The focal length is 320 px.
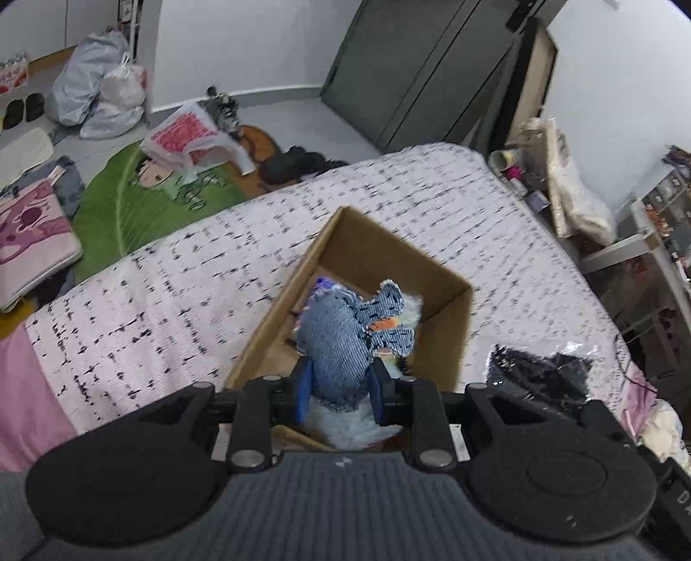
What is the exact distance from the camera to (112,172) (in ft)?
2.601

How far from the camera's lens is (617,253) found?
58.1cm

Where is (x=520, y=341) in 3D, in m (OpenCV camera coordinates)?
(0.250, 0.075, 0.401)

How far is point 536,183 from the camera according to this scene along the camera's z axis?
2.441 ft

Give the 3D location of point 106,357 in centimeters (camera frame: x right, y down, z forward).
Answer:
(-19.5, 5.7, 20.9)

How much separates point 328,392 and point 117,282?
23.9cm

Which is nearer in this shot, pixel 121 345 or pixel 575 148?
pixel 121 345

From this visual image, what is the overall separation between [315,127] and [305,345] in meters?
1.383

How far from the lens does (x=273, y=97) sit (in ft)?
4.122

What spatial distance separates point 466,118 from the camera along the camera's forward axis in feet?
3.440

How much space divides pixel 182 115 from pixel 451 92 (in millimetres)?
988

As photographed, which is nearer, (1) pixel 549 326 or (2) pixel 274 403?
(2) pixel 274 403

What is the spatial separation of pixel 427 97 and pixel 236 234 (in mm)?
1163

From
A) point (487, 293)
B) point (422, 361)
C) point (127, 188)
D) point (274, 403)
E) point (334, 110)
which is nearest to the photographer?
point (274, 403)

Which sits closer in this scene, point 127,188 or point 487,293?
point 487,293

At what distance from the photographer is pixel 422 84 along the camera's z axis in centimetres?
109.6

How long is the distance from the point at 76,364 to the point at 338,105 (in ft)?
5.197

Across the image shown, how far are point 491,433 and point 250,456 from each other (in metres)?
0.056

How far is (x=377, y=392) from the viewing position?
0.356 ft

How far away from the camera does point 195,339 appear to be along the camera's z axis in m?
0.259

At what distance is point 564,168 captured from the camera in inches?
27.28

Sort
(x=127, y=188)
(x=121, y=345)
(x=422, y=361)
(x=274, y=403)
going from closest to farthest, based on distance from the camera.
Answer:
(x=274, y=403) < (x=121, y=345) < (x=422, y=361) < (x=127, y=188)

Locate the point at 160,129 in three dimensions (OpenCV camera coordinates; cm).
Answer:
(-59.1, -51.8, 83.0)
